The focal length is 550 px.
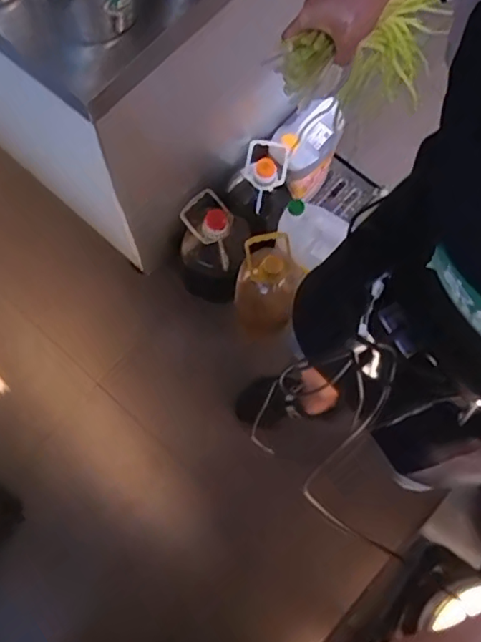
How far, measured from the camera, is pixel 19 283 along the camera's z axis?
1.498 metres

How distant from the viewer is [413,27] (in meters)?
0.805

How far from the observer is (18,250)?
1.512 m

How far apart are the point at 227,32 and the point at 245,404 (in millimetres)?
832

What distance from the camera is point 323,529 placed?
136.7 cm

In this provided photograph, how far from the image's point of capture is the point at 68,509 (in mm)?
1361

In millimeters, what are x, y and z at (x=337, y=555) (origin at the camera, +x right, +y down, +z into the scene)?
(236, 575, 1367)

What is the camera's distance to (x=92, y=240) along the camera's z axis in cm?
154.1

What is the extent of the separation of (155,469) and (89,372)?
31.3cm

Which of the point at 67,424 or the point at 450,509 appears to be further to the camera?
the point at 67,424

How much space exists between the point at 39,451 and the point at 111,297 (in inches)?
17.46

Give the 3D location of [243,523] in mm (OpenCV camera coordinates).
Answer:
(7, 511, 1398)

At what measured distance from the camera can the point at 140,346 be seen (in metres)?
1.510

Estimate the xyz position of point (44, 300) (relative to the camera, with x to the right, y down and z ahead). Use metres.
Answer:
(-0.537, -0.057, 1.491)

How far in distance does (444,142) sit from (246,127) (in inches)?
28.72

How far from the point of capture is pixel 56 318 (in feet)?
4.859

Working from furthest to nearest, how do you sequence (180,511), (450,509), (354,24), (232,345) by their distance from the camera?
1. (232,345)
2. (180,511)
3. (450,509)
4. (354,24)

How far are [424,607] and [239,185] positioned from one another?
1002mm

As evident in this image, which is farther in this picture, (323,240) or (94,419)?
(94,419)

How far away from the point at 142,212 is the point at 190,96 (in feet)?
0.871

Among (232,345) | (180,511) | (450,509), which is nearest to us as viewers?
(450,509)

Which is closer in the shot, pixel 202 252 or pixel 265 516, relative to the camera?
pixel 202 252

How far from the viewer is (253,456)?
1.428m
